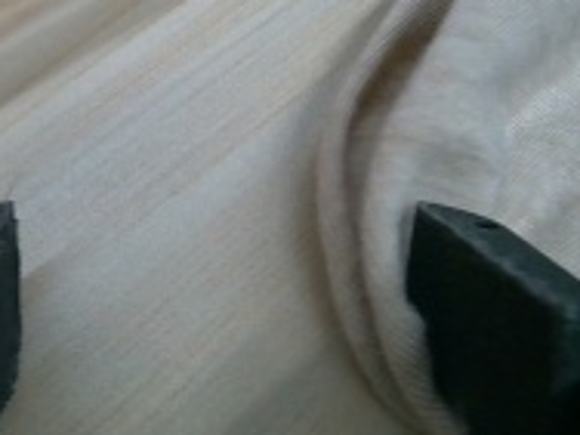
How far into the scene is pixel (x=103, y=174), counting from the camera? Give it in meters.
0.117 meters.
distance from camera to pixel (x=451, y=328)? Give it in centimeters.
The camera is 9.1 centimeters from pixel (x=451, y=328).
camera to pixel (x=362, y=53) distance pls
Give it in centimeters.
Around 13.6 centimeters.
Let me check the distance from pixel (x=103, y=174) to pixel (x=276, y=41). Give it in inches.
It comes to 1.8 inches.
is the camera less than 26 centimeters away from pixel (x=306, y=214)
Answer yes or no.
Yes.
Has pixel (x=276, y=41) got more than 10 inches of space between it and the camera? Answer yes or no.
No.
